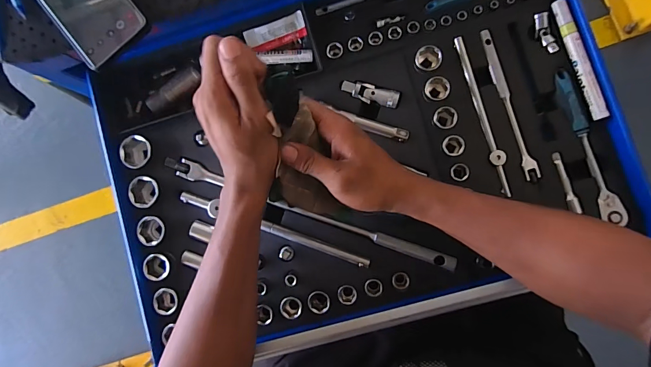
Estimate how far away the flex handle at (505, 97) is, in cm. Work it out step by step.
Edge pixels: (480, 31), (534, 179)
Physical span ≈ 18.2 cm
Span in the image = sqrt((534 - 480)^2 + (179 - 31)^2) = 158 px
Focal length ≈ 350 px
Depth = focal length * physical span / span in the image = 350 * 18.2 / 158 = 40.3 cm
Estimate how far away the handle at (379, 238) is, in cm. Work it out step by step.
Edge pixels: (165, 162), (457, 263)
Physical span ≈ 36.9 cm
Span in the image = sqrt((457 - 165)^2 + (263 - 162)^2) = 309 px
Depth = focal length * physical span / span in the image = 350 * 36.9 / 309 = 41.8 cm
